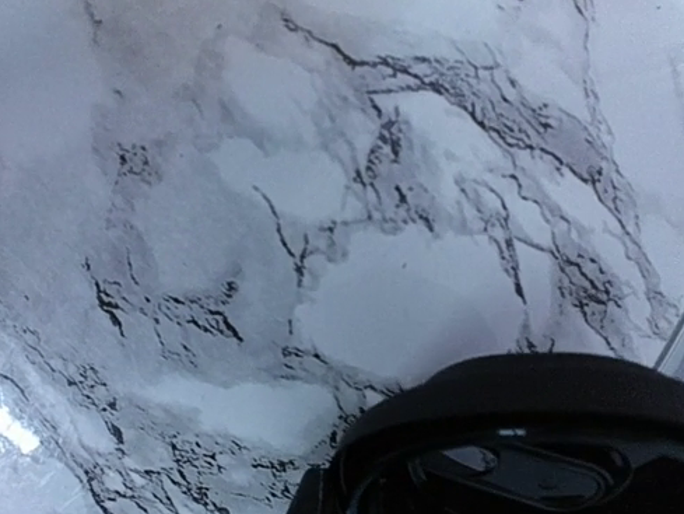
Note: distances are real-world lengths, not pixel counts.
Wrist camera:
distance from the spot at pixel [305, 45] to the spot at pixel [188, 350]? About 6.7 centimeters
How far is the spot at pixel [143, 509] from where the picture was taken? About 9.6 centimeters
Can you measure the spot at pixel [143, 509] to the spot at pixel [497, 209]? About 10.8 centimeters
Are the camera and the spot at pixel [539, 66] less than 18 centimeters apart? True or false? True
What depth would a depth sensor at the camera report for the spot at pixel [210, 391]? About 9.7 centimeters
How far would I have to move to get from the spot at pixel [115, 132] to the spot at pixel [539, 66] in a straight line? About 9.8 centimeters
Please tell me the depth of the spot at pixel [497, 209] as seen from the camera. About 10.6 centimeters
